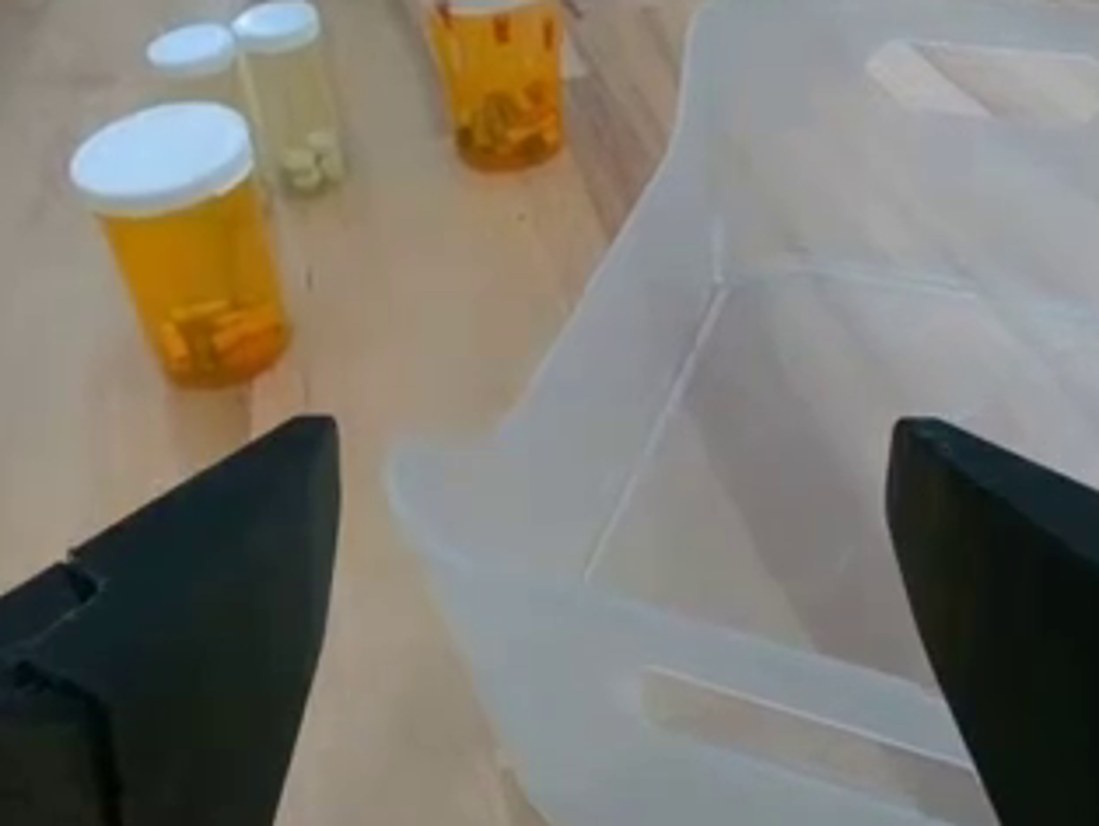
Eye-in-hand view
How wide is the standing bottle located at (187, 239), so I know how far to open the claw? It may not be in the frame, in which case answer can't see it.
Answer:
It measures about 1.5 inches.
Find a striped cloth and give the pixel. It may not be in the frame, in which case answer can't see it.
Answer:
can't see it
